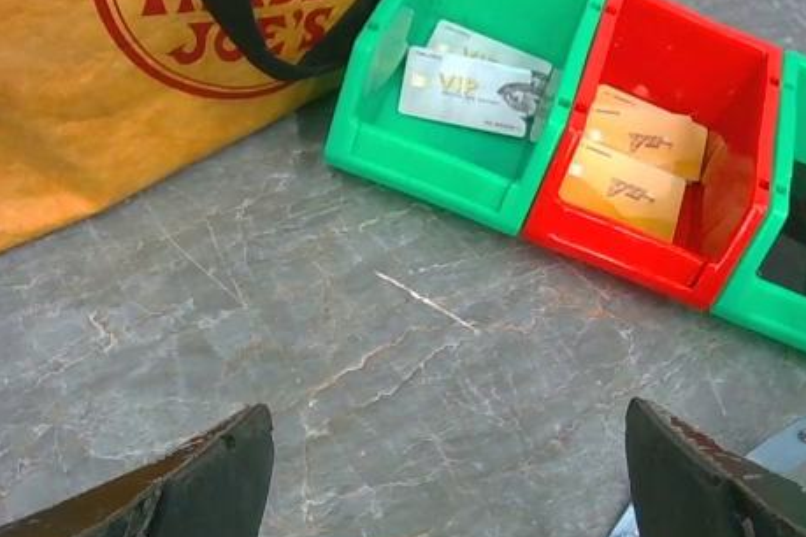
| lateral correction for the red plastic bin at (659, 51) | Right |
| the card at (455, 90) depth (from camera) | 45.9 centimetres |
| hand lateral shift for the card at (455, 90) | 0.3 centimetres to the right |
